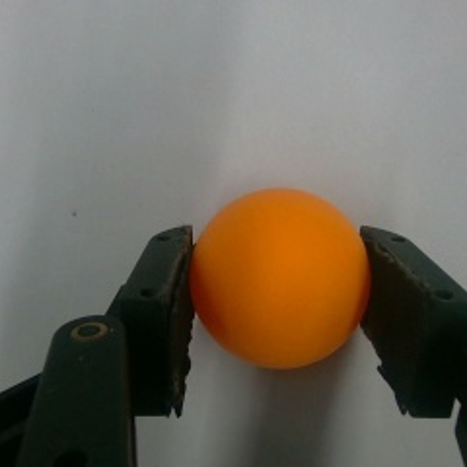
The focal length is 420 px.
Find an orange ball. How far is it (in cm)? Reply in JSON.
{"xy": [281, 273], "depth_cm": 7.3}
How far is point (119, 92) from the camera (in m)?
0.126
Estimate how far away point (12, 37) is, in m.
0.130
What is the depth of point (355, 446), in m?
0.118
